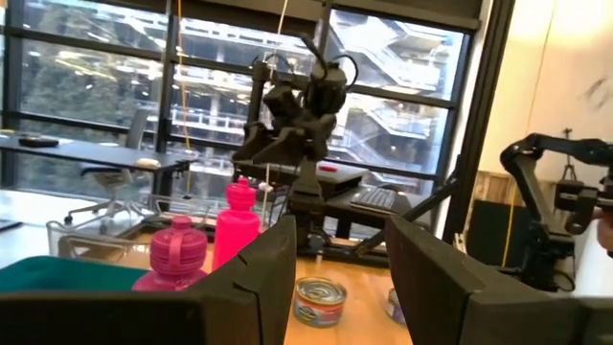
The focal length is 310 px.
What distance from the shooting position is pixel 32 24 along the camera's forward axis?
3267mm

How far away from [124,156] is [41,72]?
2.247 metres

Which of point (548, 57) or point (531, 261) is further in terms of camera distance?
point (548, 57)

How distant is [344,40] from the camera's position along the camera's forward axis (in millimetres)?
3169

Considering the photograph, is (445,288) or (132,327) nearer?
(132,327)

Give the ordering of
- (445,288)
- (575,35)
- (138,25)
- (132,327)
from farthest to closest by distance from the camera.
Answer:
1. (138,25)
2. (575,35)
3. (445,288)
4. (132,327)

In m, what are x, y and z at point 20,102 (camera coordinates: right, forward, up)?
(-3.146, 3.347, 0.803)

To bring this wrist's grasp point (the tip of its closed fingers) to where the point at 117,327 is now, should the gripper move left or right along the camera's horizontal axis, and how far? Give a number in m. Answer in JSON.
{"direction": "left", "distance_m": 0.034}

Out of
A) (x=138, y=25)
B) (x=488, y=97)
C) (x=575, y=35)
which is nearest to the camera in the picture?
(x=488, y=97)

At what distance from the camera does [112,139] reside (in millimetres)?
3449

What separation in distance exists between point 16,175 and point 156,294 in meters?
4.644

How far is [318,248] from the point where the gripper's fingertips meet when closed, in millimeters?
655

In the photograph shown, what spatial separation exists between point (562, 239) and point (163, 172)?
2.163 meters

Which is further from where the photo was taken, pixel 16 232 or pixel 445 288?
pixel 16 232

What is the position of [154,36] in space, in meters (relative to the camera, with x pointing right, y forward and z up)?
(-1.688, 3.357, 1.515)

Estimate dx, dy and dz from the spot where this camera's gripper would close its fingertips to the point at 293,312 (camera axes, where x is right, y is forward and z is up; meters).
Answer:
(-0.035, 0.386, -0.201)

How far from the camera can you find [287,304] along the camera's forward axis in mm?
88

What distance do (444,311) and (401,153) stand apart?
3.477 meters

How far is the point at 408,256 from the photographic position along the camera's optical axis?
85mm

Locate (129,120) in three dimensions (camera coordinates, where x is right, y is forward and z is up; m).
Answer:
(-2.005, 3.438, 0.620)

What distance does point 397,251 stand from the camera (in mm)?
93

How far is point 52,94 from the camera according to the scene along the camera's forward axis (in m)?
3.358

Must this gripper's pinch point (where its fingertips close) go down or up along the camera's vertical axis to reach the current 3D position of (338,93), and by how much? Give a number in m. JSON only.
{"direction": "up", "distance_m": 0.162}

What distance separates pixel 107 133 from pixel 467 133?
3.806 metres

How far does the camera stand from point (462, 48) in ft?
10.522

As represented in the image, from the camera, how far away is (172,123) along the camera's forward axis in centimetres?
347.3

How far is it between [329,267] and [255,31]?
10.341 ft
